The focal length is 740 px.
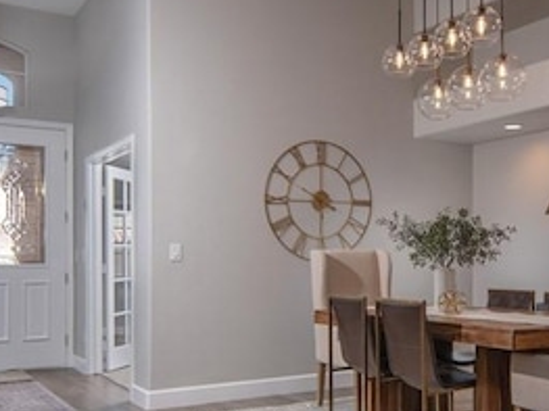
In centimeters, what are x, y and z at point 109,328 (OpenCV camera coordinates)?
(-149, 110, 669)

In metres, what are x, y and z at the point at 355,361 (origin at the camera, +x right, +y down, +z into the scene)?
(0.46, 0.90, 4.38)

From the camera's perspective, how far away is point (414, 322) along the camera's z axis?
3.86 metres

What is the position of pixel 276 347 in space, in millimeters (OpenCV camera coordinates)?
(8, 1096, 5873)

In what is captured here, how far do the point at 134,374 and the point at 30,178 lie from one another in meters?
2.68

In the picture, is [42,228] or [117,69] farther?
[42,228]

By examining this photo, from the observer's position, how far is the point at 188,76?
5518mm

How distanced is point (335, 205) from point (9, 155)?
3.28 meters

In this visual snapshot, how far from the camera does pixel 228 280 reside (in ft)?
18.6

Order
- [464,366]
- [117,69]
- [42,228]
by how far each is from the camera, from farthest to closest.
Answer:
[42,228] > [117,69] > [464,366]

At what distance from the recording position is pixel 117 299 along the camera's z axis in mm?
6668

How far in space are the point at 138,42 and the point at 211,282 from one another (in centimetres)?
192

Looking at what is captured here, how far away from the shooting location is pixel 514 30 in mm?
6661

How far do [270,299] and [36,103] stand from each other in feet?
10.7

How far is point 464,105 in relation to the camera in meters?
4.45

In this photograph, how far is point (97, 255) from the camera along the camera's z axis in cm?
671

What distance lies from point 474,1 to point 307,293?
111 inches

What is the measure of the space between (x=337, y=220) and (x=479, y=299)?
66.8 inches

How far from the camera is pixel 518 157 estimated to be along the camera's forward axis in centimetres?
663

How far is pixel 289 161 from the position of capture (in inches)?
237

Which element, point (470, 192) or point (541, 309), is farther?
point (470, 192)

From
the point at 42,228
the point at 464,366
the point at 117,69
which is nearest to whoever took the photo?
the point at 464,366
